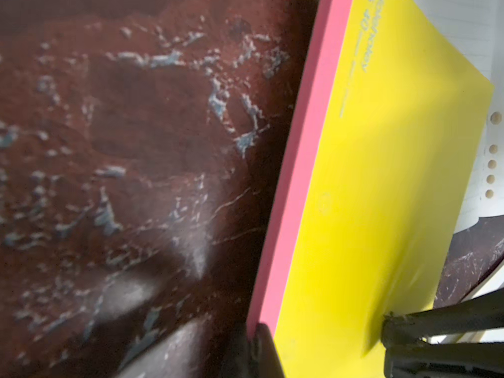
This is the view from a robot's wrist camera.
(1) I need to center on the yellow notebook cover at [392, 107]. Shift left or right?
Solution: right
(2) Please tell me how far I should go up or down in the gripper frame to center on the yellow notebook cover. Roughly is fine.
Solution: up: 4 centimetres
(3) Measured only along the gripper's pointing direction, how far away from the fingertips is the yellow notebook cover? Roughly is fine.
Solution: 6 centimetres
